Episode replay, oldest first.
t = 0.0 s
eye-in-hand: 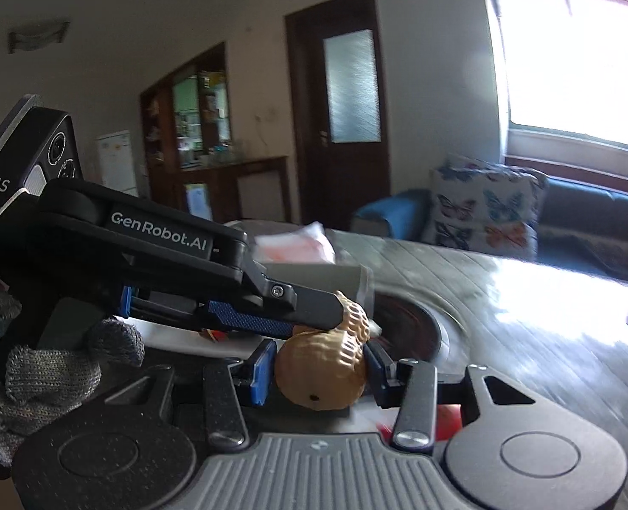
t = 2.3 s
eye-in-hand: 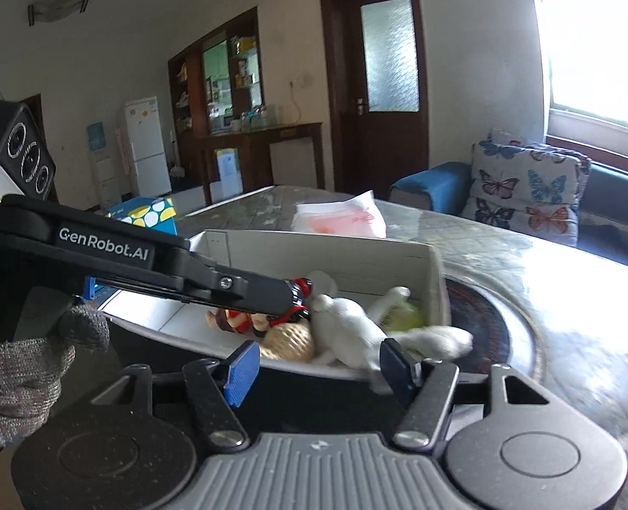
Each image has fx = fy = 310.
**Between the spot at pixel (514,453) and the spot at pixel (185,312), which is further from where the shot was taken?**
The spot at pixel (185,312).

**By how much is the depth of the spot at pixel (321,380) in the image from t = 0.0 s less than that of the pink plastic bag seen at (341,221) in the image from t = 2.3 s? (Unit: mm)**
295 mm.

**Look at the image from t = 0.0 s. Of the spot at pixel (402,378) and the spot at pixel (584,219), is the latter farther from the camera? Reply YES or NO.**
YES.

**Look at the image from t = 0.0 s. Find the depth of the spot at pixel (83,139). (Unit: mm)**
About 3466 mm.

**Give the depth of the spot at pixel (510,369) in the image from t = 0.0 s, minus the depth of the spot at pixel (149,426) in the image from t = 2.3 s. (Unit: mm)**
219 mm.

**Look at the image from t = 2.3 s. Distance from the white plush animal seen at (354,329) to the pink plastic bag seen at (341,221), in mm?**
About 224 mm.

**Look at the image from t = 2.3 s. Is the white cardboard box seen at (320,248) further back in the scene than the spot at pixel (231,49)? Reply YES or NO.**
NO.

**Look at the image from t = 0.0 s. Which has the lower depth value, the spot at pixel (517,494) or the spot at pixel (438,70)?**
The spot at pixel (517,494).

